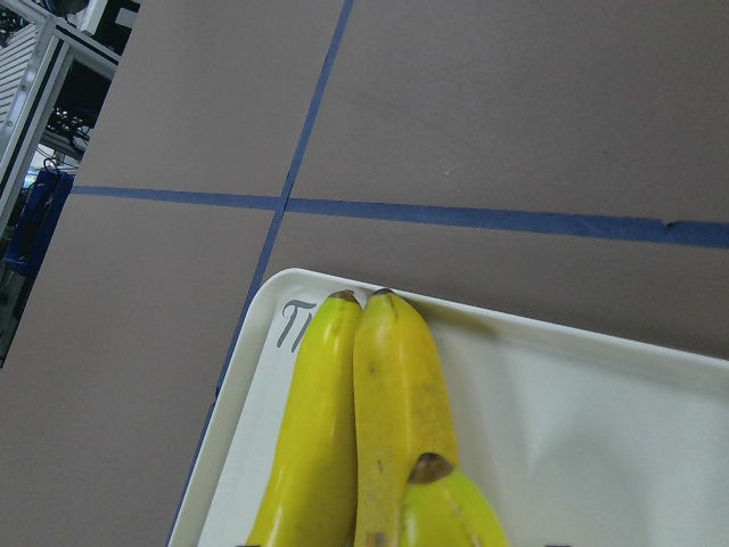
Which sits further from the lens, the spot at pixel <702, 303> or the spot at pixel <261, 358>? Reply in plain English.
Checking the spot at pixel <261, 358> against the spot at pixel <702, 303>, the farther from the camera turns out to be the spot at pixel <261, 358>.
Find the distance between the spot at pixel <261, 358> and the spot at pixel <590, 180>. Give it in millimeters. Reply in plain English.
From the spot at pixel <261, 358> to the spot at pixel <590, 180> it is 211mm.
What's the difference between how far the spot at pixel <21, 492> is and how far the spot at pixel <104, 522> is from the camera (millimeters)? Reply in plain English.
The spot at pixel <21, 492> sits deeper in the scene than the spot at pixel <104, 522>, by 95mm.
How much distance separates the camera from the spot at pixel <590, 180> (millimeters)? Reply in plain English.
The spot at pixel <590, 180> appears at a camera distance of 231mm.
